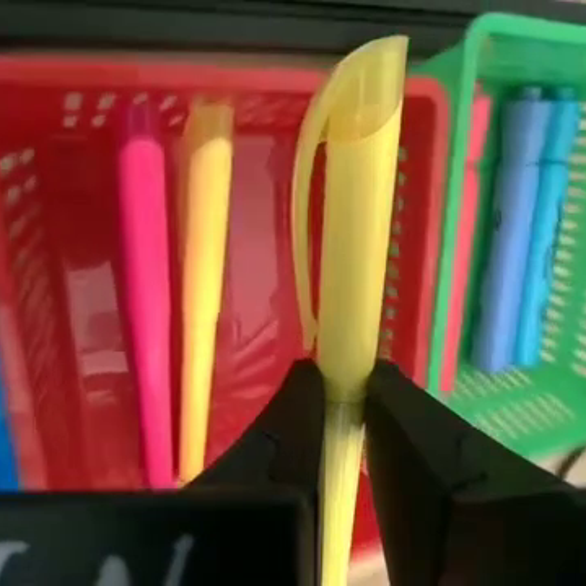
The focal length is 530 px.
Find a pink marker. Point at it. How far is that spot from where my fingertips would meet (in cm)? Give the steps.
Where the fingertips would meet: at (348, 390), depth: about 11.0 cm
Pink marker: at (140, 155), depth: about 12.4 cm
Ahead = object depth - fingertip depth = 12.4 - 11.0 = 1.4 cm
Right of the fingertips: about -4.8 cm
Down from the fingertips: about -5.3 cm
Total distance = sqrt(ahead^2 + right^2 + down^2) = sqrt(1.4^2 + (-4.8)^2 + (-5.3)^2) = 7.3 cm
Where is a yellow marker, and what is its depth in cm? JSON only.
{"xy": [357, 103], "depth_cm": 7.9}
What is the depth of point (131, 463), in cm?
18.9
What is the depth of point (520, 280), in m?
0.23
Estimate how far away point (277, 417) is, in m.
0.08
